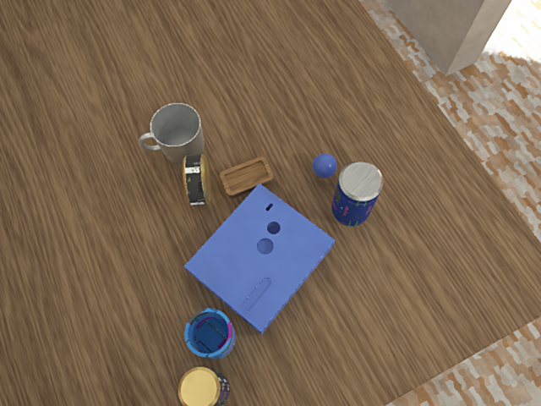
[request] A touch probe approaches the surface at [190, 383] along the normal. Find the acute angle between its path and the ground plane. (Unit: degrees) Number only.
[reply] 90
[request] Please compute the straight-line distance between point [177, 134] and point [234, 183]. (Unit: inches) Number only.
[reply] 5.9
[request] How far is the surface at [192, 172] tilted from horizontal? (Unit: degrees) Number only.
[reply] 7
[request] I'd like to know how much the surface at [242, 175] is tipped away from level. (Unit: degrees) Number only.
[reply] 1
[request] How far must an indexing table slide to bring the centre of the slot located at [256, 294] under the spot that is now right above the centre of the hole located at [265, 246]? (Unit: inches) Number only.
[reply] 3.1
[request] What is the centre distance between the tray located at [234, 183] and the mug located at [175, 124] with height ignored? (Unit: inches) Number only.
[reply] 5.3
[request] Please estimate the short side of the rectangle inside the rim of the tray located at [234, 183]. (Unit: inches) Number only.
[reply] 1.4
